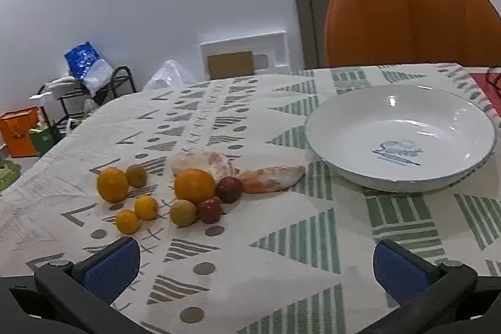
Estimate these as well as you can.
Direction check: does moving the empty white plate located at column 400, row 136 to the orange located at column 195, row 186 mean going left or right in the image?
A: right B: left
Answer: B
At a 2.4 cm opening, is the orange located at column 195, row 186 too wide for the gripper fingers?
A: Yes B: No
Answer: A
